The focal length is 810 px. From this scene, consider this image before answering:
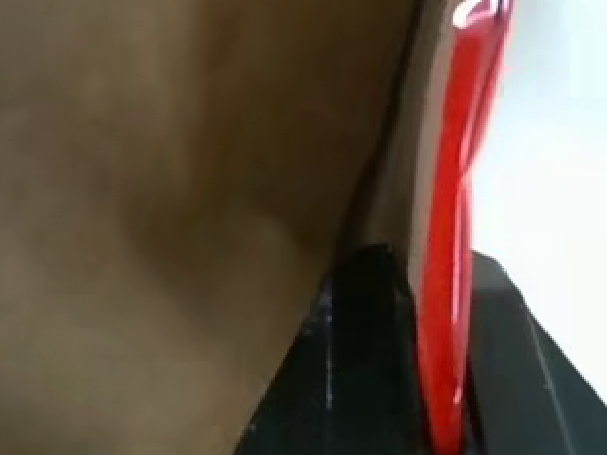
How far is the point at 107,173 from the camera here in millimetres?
84

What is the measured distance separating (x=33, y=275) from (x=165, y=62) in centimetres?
2.5

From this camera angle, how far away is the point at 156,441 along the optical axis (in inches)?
3.93

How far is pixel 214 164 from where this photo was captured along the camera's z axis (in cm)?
9.3

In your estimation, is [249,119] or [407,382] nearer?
[407,382]

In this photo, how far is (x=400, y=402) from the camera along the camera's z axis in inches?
2.44

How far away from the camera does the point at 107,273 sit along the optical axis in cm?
8.9

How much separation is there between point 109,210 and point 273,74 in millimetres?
24

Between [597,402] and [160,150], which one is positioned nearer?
[597,402]

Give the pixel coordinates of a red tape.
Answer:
[460,218]

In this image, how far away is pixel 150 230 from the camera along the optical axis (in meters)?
0.09

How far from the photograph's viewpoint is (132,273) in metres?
0.09

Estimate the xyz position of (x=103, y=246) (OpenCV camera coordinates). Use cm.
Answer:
(-2.1, 0.2, 8.7)

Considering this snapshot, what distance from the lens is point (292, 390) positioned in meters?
0.06

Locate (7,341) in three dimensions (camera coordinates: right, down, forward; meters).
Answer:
(-0.030, 0.011, 0.084)

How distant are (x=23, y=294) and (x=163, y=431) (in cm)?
2.7

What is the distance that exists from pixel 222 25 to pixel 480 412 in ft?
0.16
